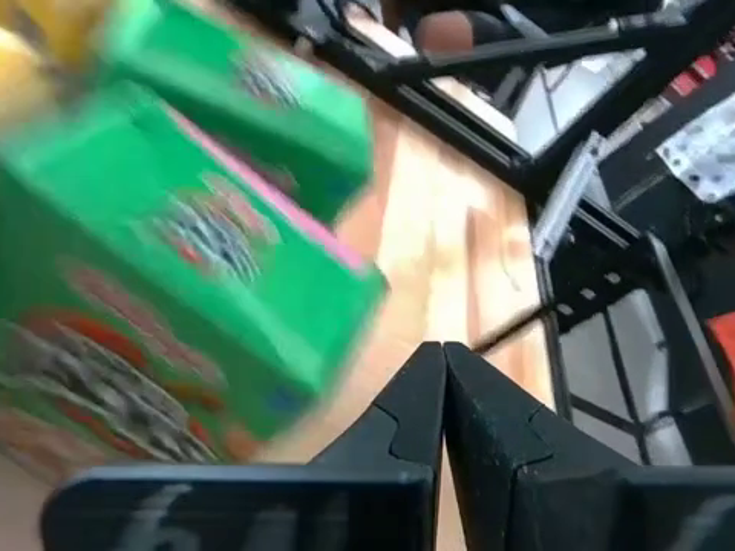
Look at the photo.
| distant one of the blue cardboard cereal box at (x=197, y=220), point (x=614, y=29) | blue cardboard cereal box not visible |
| point (x=559, y=407) camera distance | 406 millimetres |
